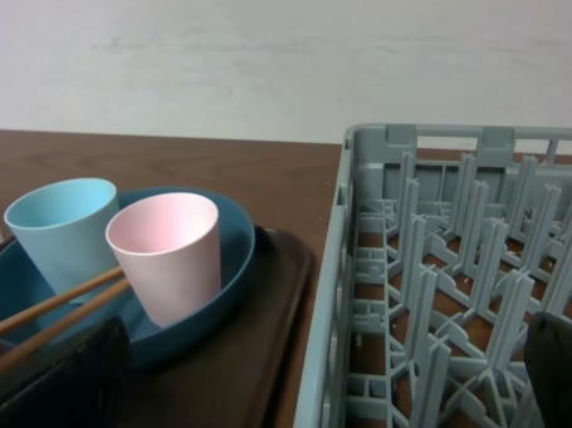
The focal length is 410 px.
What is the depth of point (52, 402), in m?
0.069
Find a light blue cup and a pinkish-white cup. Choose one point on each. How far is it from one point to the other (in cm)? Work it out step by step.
Light blue cup: pixel (43, 210), depth ≈ 31.7 cm
Pinkish-white cup: pixel (164, 229), depth ≈ 31.2 cm
Gap across the image ≈ 9.8 cm
Depth gap = 31.7 - 31.2 = 0.5 cm
Straight-line distance = sqrt(gap across the image^2 + depth gap^2) = sqrt(9.8^2 + 0.5^2) = 9.8 cm
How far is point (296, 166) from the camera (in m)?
0.546
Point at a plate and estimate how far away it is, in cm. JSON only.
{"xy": [13, 285], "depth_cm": 30.6}
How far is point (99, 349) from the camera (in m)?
0.083
